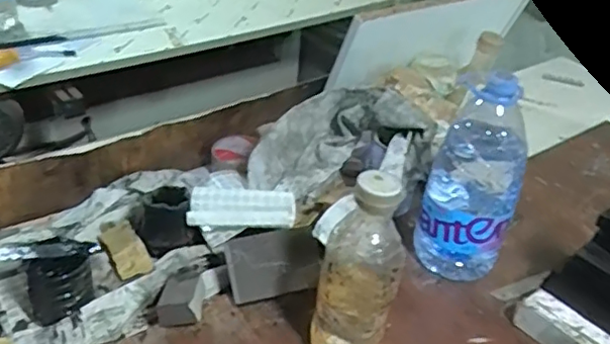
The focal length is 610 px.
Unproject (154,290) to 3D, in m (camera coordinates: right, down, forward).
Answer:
(-0.165, 0.130, 0.668)

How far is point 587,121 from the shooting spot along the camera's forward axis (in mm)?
1082

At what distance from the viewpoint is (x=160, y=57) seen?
114.8cm

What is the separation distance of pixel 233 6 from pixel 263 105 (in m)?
0.508

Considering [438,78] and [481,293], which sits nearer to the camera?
[481,293]

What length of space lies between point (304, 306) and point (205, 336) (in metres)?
0.112

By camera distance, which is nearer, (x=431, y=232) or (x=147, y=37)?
(x=431, y=232)

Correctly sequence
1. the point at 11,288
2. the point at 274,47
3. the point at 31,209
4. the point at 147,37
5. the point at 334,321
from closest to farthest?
the point at 334,321
the point at 11,288
the point at 31,209
the point at 147,37
the point at 274,47

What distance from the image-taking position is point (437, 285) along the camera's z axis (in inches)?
28.53

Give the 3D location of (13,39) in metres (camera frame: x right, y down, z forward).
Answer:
(-0.517, -0.234, 1.082)

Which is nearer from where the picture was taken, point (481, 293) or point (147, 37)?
point (481, 293)

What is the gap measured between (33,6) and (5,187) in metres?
0.585

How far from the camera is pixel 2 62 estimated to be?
1006 millimetres

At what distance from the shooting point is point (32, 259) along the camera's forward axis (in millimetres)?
621

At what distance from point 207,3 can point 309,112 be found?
0.615 m

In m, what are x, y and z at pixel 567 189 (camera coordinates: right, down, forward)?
(0.389, 0.026, 0.905)

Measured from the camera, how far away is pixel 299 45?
5.922 feet

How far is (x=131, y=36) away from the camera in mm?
1154

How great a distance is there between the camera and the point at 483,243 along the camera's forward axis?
0.695m

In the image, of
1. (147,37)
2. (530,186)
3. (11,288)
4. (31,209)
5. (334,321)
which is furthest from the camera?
(147,37)

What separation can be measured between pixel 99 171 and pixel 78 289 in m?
0.203

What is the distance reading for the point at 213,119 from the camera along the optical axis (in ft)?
2.767

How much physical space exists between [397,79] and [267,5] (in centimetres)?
59.0
